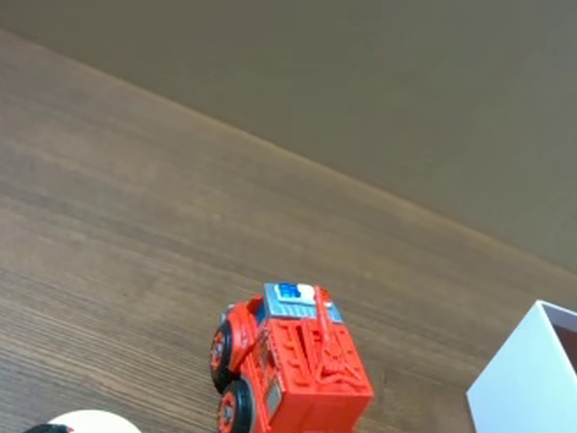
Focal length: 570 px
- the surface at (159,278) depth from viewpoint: 0.381m
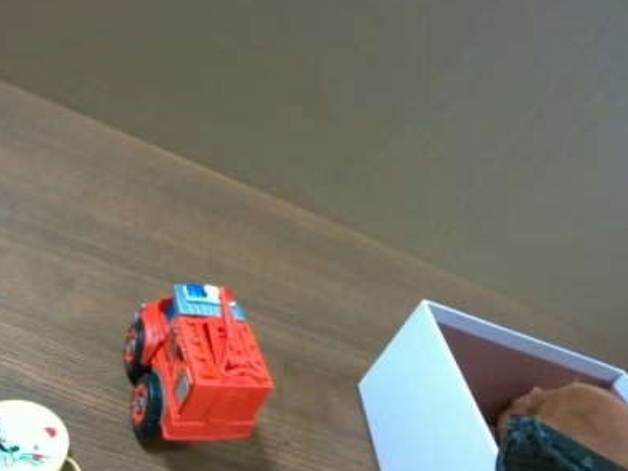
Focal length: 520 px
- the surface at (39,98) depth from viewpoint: 0.561m
